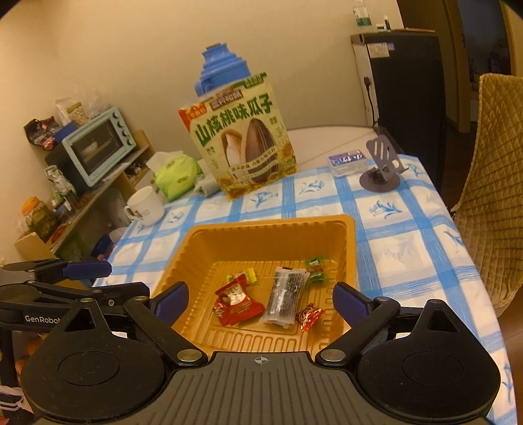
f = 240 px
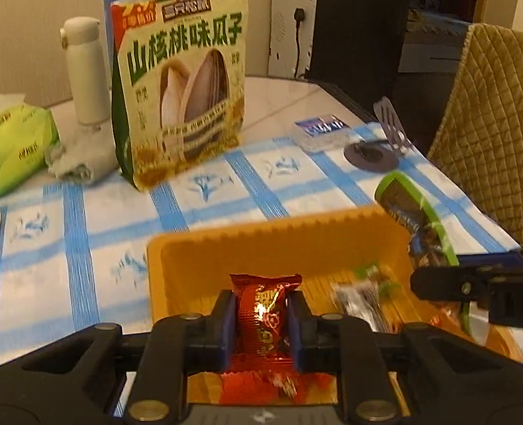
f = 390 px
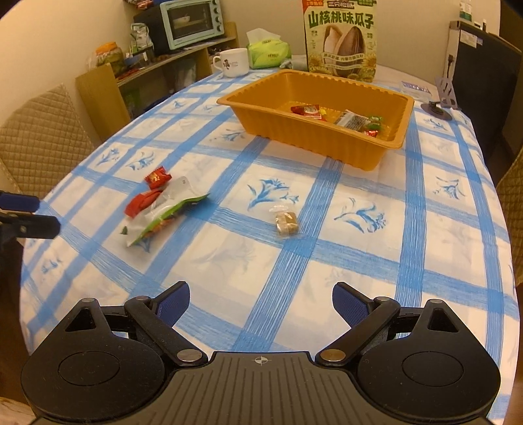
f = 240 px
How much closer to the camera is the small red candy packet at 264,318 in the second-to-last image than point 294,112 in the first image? 958 mm
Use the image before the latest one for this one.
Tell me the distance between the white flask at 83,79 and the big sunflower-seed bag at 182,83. approx. 243 mm
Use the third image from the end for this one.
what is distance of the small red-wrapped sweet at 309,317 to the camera approx. 266 mm
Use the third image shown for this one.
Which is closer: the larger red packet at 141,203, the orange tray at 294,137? the larger red packet
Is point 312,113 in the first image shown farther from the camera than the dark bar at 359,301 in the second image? yes
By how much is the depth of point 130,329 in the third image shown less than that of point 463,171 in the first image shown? 1349 mm
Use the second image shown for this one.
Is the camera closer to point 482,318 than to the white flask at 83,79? yes
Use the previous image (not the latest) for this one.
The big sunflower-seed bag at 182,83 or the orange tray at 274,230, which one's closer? the orange tray
